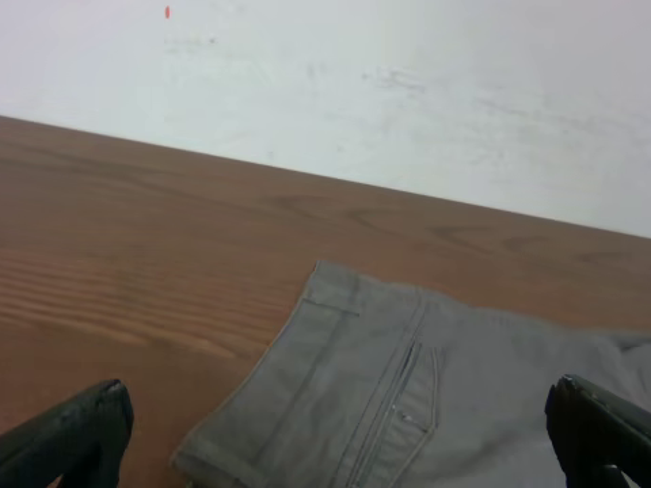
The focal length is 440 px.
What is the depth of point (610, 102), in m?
0.561
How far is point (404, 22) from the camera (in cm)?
50.9
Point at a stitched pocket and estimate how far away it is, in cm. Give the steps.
Pixel: (408, 426)
Edges: (385, 413), (431, 434)
Span in pixels = sqrt((431 - 385)**2 + (434 - 413)**2) = 51 px
Physical span ~ 3.3 cm
Depth = focal length * physical span / span in pixels = 440 * 3.3 / 51 = 28.5 cm
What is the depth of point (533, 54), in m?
0.530
